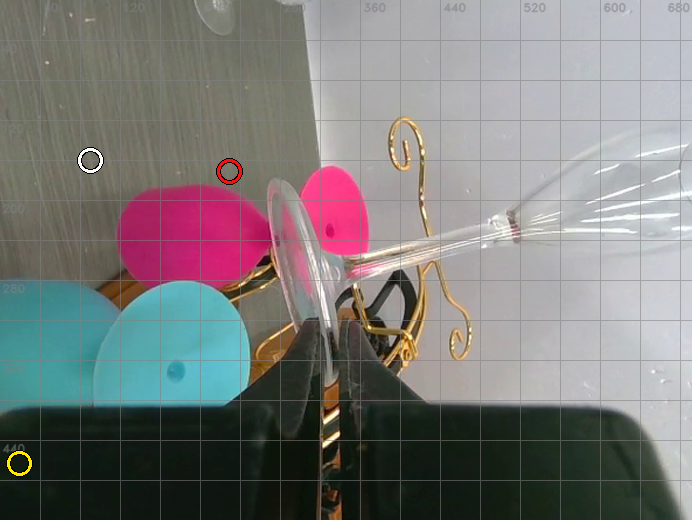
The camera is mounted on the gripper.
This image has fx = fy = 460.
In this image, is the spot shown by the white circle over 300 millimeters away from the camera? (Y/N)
Y
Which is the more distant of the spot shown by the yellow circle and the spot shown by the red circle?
The spot shown by the red circle, it's more distant.
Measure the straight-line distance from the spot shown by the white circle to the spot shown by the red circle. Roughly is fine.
approx 182 millimeters
